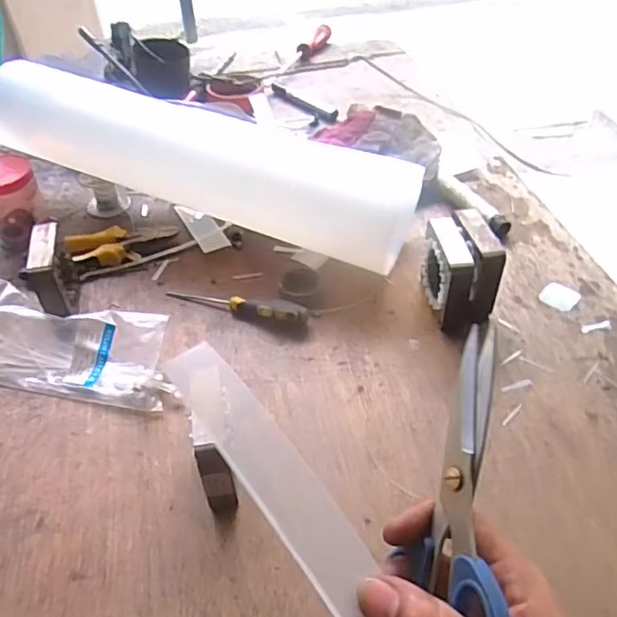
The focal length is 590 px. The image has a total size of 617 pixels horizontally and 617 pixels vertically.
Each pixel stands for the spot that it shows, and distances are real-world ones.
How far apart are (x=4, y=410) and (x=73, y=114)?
0.356m

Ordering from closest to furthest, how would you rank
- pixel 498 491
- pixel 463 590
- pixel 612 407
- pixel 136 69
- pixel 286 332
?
pixel 463 590 → pixel 498 491 → pixel 612 407 → pixel 286 332 → pixel 136 69

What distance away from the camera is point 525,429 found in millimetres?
456

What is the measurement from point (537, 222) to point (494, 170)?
110 millimetres

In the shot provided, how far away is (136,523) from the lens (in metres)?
0.413

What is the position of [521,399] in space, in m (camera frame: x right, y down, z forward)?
(0.173, 0.073, 0.478)

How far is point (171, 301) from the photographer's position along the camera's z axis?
0.571m

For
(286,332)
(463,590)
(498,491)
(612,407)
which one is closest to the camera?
(463,590)

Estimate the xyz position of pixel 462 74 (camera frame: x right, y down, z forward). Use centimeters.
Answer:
(70.2, -106.4, 269.0)

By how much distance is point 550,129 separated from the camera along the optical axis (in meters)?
2.506

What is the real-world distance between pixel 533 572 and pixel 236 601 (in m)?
0.192

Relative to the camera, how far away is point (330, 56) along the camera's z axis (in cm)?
102.0

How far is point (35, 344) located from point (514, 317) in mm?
433

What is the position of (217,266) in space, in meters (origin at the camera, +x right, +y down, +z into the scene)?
(-0.094, -0.043, 0.610)

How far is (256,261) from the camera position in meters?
0.613

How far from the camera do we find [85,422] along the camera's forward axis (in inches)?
18.71

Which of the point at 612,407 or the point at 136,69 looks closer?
the point at 612,407

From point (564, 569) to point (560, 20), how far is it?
2518mm

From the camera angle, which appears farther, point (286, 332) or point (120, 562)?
point (286, 332)

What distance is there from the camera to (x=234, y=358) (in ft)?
1.698

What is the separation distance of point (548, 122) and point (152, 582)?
103.02 inches

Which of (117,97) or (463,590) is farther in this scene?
(117,97)

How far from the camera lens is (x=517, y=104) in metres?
2.589
